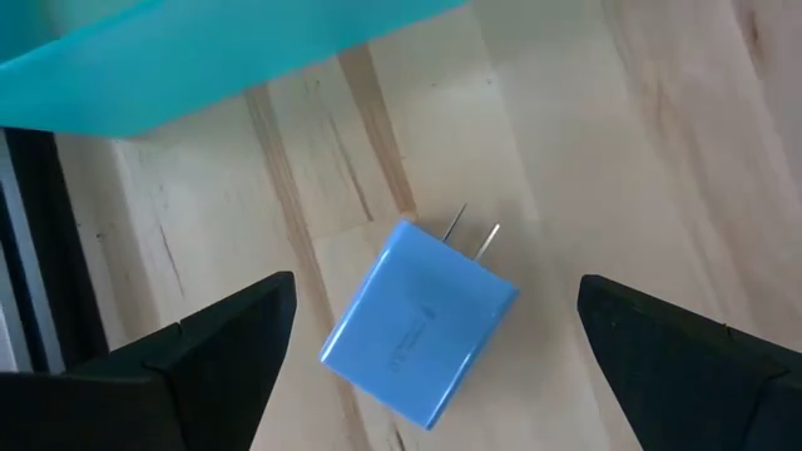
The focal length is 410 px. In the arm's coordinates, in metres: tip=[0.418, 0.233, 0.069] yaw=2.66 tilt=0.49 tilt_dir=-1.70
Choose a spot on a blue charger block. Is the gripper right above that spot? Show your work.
Blue charger block: at (420, 322)
Where the gripper would land: (446, 296)
Gap right in the picture ≈ -0.008 m
Gap up in the picture ≈ -0.008 m
Picture right, in the arm's axes = (cos(yaw), sin(yaw)) = (cos(2.66), sin(2.66)) = (-0.886, 0.463)
Picture up, in the arm's axes = (-sin(yaw), cos(yaw)) = (-0.463, -0.886)
Move = gap right × picture right + gap up × picture up = -0.008 × (-0.886, 0.463) + (-0.008) × (-0.463, -0.886) = (0.011, 0.003) m
New position = tip + move = (0.418, 0.233) + (0.011, 0.003) = (0.429, 0.236) m
Distance to move = √(0.011² + 0.003²) = 0.011 m
Lined up (within 0.02 m)? 0.011 < 0.02, so yes
